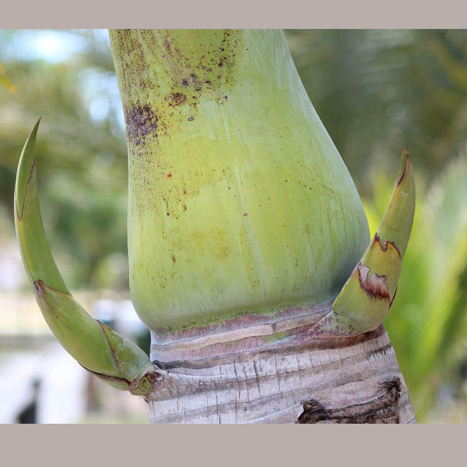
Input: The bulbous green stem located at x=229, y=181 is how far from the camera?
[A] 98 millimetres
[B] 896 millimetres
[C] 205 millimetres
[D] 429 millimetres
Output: [B] 896 millimetres
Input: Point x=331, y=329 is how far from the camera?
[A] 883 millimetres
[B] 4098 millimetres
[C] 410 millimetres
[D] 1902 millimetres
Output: [A] 883 millimetres
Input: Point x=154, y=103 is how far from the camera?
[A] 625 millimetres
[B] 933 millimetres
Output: [B] 933 millimetres
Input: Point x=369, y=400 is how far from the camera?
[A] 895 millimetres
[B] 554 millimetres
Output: [A] 895 millimetres
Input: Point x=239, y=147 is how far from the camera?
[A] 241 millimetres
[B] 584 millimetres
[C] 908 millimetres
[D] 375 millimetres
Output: [C] 908 millimetres
